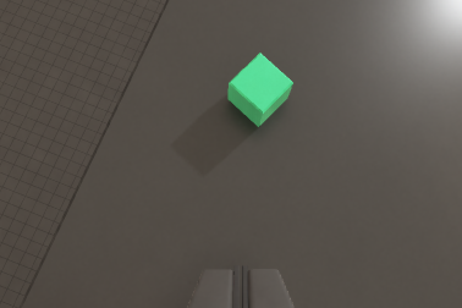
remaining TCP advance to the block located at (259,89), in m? 0.125 metres
